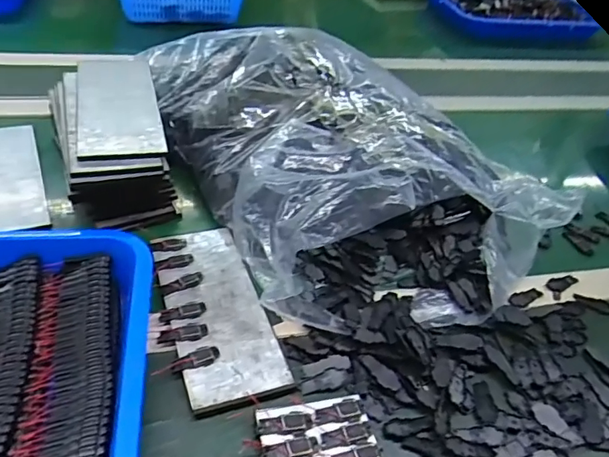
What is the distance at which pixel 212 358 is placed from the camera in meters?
0.410

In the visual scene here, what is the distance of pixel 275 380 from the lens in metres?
0.406

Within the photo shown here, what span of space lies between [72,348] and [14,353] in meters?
0.037

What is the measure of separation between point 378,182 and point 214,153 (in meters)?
0.204

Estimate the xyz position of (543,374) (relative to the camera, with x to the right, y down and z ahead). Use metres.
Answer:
(0.202, 0.124, 0.445)

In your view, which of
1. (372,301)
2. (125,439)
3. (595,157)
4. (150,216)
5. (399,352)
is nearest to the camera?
(125,439)

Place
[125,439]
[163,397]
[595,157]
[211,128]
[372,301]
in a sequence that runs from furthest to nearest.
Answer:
[595,157] → [211,128] → [372,301] → [163,397] → [125,439]

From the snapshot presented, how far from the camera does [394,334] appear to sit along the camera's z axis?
449 millimetres

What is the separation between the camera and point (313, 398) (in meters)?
0.409

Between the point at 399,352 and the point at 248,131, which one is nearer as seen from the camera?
the point at 399,352

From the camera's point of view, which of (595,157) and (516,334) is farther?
(595,157)

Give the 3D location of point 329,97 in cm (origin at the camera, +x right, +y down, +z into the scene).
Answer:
(2.8, -15.1, 60.5)

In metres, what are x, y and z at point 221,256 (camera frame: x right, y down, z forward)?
(-0.082, 0.027, 0.514)

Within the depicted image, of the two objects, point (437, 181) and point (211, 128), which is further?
point (211, 128)

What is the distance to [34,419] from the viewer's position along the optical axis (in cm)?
34.9

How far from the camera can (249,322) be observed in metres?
0.449

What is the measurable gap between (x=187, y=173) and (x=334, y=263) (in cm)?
21.8

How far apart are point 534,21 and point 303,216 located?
0.961m

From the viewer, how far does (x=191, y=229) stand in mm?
573

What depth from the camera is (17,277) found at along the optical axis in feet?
1.392

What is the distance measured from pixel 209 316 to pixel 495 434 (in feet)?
0.802

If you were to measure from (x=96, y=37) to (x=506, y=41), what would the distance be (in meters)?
0.895

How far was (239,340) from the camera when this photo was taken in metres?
0.432
